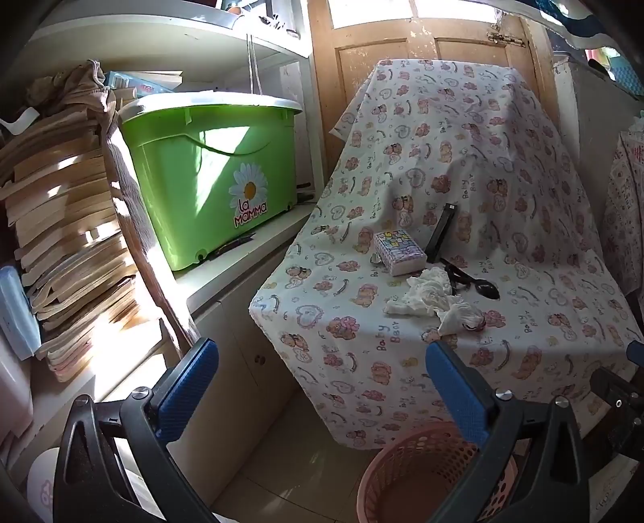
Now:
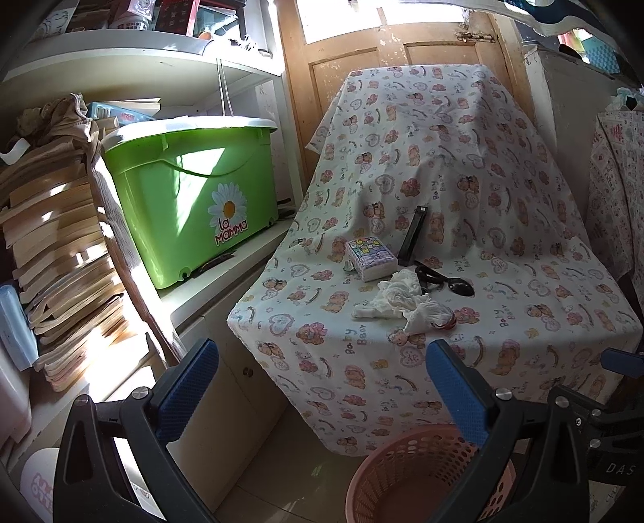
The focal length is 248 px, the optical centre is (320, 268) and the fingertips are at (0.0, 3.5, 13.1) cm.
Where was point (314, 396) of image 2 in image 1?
[332, 389]
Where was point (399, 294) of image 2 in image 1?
[434, 293]
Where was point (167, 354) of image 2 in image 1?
[182, 341]
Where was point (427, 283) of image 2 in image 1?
[455, 282]
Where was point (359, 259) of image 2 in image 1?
[389, 253]
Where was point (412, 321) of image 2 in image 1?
[447, 322]
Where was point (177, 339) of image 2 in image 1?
[193, 326]
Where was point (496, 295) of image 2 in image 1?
[520, 301]
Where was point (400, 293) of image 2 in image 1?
[434, 292]
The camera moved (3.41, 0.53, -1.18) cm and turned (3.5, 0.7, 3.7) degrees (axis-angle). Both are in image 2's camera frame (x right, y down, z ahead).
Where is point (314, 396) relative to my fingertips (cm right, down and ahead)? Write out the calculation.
Match in image 1: (332, 389)
Lens distortion: too large to triangulate
Estimated depth ≈ 32.4 cm
Right of the camera ≈ -0.9 cm
Down from the camera ≈ 18.5 cm
Offset = (right, down, depth) - fingertips = (-0.9, 18.5, 32.4) - (0.0, 3.5, 13.1) = (-0.9, 15.0, 19.3) cm
Is that point where the fingertips would close? no
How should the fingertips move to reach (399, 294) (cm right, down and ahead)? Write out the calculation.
Match in image 1: (434, 293)
Lens distortion: too large to triangulate
Estimated depth ≈ 24.6 cm
Right of the camera ≈ 8.2 cm
Down from the camera ≈ 2.7 cm
Offset = (right, down, depth) - fingertips = (8.2, 2.7, 24.6) - (0.0, 3.5, 13.1) = (8.2, -0.8, 11.5) cm
Is that point where the fingertips would close? no
